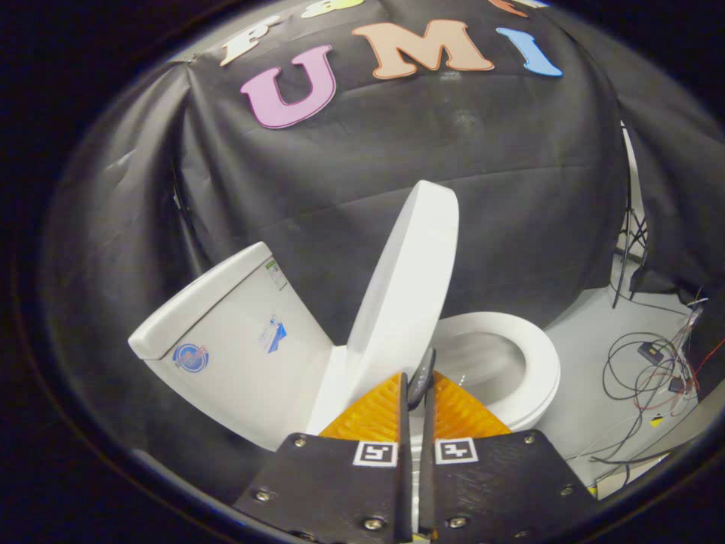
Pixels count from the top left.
Range to the white toilet located at (242, 341) (inches)? -> That's 13.6in.
How far from the camera would you say the spot at (337, 186) is (inches)? -> About 27.2in from the camera.
Does the bare pale floor located at (590, 354) or the spot at (546, 118) sit farther from the camera? -> The bare pale floor located at (590, 354), it's more distant.
Estimate the camera's range to the spot at (394, 329). (Unit: inches) -> The camera is 5.0in from the spot at (394, 329).
Of the two, the spot at (335, 103) and the spot at (280, 215), which one is farther back? -> The spot at (280, 215) lies farther out.
How far from the camera would you say the spot at (495, 201) is (inches)? -> It's about 24.2in away.
